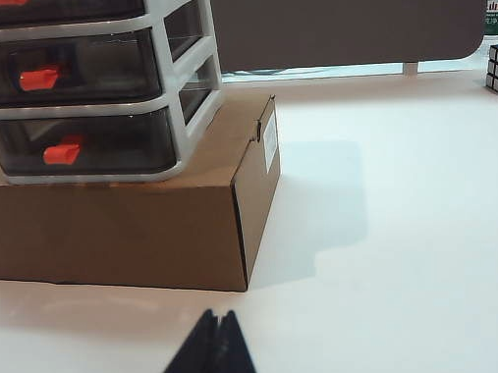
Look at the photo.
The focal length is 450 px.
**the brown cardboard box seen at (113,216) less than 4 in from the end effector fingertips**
no

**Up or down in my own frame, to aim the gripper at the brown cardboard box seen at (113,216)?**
down

